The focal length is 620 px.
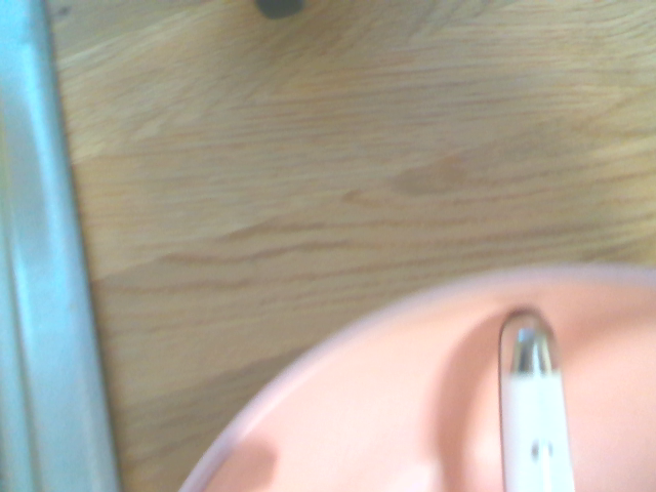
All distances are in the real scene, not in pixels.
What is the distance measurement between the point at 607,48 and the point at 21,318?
237 millimetres

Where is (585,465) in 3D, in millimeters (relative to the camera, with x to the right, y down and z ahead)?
(73, 64, 179)

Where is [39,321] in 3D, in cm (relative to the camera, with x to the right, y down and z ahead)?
(-10.7, 3.0, 23.2)

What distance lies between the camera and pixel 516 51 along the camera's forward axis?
0.762ft

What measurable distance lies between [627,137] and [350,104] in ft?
0.326

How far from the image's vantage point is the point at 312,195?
0.232 m

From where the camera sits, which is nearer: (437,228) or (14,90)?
(437,228)

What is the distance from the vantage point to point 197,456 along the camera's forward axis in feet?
0.712

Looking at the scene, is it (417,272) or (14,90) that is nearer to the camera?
(417,272)

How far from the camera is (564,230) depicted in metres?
0.214

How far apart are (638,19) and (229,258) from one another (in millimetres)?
173

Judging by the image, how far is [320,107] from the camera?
240 millimetres

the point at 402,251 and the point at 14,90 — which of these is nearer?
the point at 402,251

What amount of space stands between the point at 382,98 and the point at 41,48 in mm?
147

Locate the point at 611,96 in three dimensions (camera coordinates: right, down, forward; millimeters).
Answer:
(100, -51, 222)

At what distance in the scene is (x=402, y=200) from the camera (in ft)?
0.742

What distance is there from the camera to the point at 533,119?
22.5 centimetres

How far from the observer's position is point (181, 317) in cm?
22.9

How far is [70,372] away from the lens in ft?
0.739

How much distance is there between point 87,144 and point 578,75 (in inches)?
7.49

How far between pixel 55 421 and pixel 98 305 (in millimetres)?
43
